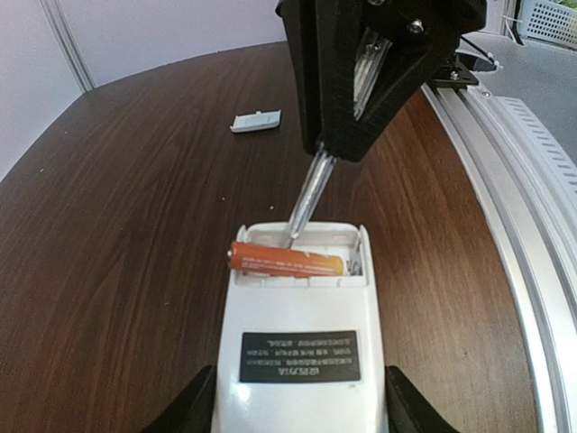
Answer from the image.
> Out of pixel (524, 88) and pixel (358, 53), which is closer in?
Pixel (358, 53) is nearer.
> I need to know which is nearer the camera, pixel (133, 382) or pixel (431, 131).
Pixel (133, 382).
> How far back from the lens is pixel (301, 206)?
Estimated at 11.8 cm.
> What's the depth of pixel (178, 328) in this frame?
Estimated at 16.6 cm.
